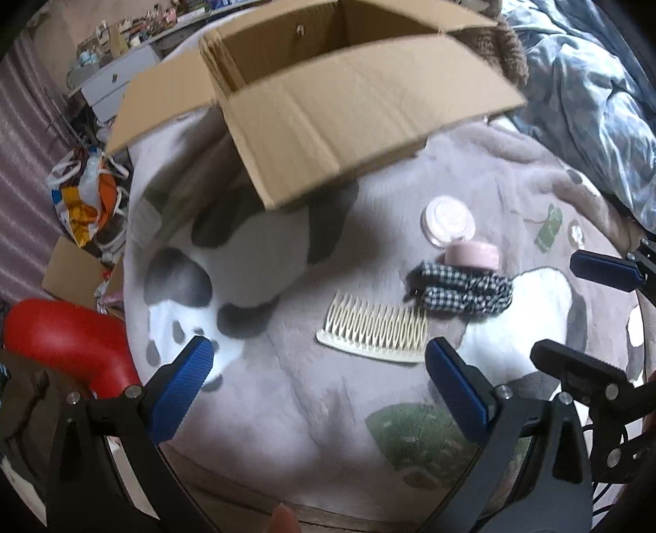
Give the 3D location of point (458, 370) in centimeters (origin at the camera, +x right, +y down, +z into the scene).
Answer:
(5.1, 3.8, 7.9)

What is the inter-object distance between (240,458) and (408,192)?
323 mm

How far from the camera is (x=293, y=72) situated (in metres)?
0.12

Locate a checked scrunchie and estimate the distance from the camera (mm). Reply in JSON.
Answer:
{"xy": [461, 288], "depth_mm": 196}

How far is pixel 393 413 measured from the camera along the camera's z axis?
187 millimetres

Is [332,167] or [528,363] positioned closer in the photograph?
[332,167]

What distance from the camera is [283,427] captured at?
19.2cm

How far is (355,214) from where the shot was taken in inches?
9.82

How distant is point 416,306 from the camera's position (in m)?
0.21

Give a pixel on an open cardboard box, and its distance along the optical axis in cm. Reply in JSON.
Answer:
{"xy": [328, 102], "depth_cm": 11.0}

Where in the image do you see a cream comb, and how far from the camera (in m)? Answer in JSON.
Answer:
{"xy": [375, 333], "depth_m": 0.212}

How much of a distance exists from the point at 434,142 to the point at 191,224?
1.034ft

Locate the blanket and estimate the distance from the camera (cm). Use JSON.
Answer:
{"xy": [410, 205], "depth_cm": 24.3}

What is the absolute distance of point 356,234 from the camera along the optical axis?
0.798 ft

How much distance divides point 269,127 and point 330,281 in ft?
0.50

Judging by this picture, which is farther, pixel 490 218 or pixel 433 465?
pixel 490 218

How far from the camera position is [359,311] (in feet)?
0.72

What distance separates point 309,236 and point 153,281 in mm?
197

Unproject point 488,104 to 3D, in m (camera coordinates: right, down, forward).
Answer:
(0.091, -0.088, 0.094)

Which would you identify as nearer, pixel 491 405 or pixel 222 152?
pixel 491 405

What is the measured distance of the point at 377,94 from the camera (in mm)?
106

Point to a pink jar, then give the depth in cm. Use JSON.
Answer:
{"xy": [473, 255], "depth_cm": 19.3}
